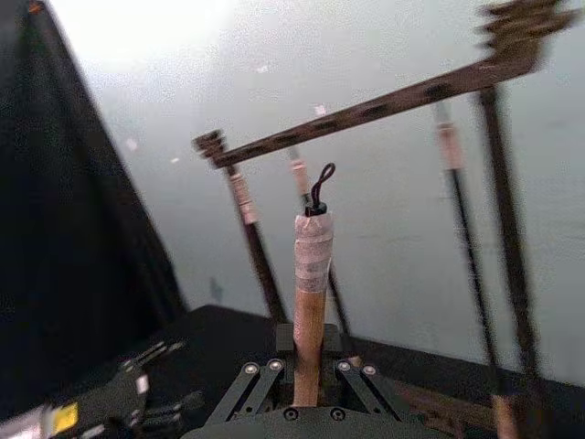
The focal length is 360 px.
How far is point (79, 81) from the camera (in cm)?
92.7
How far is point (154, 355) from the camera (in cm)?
43.7
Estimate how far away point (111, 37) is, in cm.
76.8
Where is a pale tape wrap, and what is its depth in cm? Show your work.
Location: (242, 197)
Endpoints: (234, 174), (251, 223)
Size in pixels = √((251 − 234)² + (223 − 174)²) = 52 px
Real size ≈ 5.0 cm
Distance from the camera = focal length × real size ÷ size in pixels = 360 × 5.0 ÷ 52 = 34.6 cm
